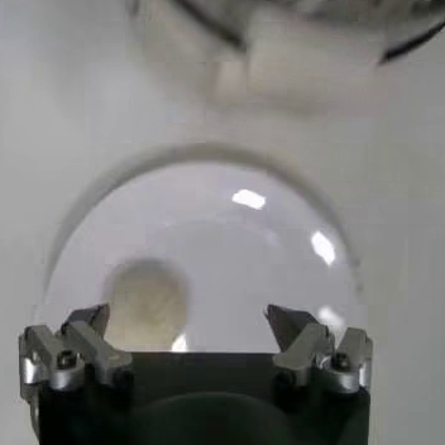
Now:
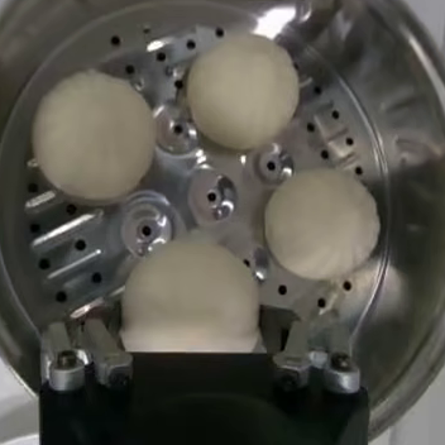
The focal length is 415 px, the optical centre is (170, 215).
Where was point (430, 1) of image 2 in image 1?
out of view
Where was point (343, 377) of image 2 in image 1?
on the gripper
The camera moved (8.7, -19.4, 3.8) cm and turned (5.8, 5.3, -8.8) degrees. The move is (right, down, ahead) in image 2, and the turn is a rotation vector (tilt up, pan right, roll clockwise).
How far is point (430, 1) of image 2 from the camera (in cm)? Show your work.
Match in image 1: out of view, so can't triangulate
Estimated depth ≈ 53.0 cm
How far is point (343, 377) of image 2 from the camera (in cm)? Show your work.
Match in image 1: it moves with the camera, so can't triangulate
Estimated depth ≈ 14.6 cm
